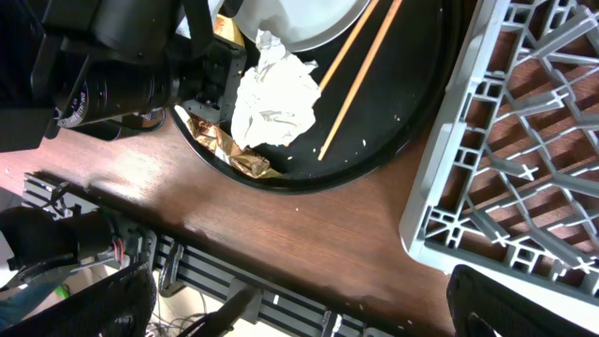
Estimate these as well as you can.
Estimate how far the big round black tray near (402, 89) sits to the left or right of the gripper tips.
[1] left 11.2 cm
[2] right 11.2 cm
2
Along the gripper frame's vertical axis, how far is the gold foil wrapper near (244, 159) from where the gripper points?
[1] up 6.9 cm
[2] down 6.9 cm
2
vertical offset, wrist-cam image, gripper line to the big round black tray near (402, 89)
Up 1.3 cm.
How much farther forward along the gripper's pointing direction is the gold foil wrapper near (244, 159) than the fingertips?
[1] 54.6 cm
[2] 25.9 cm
2
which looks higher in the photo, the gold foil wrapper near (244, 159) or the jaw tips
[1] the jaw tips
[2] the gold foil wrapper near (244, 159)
2
